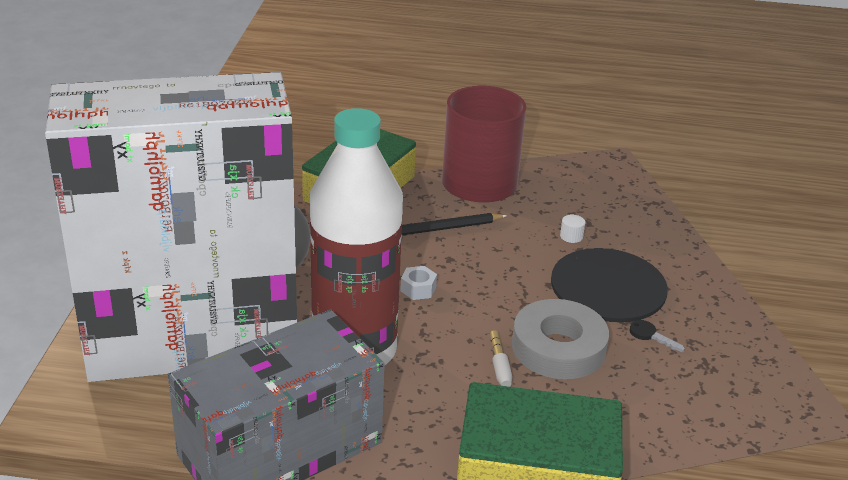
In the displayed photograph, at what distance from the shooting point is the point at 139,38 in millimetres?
3049

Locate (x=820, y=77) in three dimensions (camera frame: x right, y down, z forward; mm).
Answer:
(444, -182, 1253)

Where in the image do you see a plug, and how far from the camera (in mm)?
[500,361], 817 mm

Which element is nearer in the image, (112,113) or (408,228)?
(112,113)

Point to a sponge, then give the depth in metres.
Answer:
(539, 436), 0.719 metres

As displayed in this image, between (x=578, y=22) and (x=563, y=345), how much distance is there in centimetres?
63.0

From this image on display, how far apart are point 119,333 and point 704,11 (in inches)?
35.53

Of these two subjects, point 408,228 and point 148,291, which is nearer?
point 148,291

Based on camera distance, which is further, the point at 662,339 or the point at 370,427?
the point at 662,339

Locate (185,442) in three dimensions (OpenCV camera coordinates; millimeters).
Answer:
(-152, 129, 715)

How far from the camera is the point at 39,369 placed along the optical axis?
31.68 inches

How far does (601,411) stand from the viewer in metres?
0.740

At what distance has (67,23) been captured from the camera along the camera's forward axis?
10.190 ft

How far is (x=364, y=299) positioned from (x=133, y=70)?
2283 mm

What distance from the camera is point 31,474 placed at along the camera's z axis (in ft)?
2.472

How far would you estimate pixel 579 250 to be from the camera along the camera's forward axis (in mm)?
949

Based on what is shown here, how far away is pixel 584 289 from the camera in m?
0.904

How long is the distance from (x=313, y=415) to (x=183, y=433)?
0.281ft

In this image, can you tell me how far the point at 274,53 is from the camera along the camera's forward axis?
124.0 centimetres
